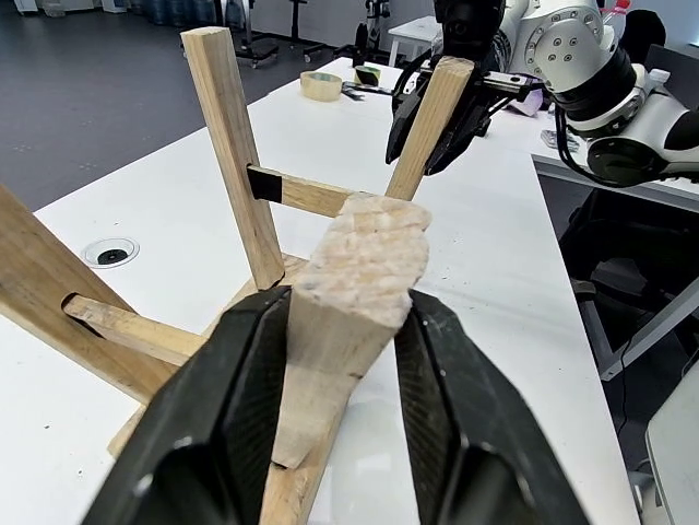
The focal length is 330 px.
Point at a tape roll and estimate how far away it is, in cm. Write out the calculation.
Position in the image: (320, 83)
Edges: (300, 86), (342, 86)
Span in the image = 342 - 300 = 42 px
Physical span ≈ 11.7 cm
Distance = focal length · physical span / span in the image = 330 · 11.7 / 42 = 91.9 cm
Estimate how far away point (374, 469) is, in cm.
25.5
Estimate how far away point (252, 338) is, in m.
0.070
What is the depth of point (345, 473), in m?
0.251
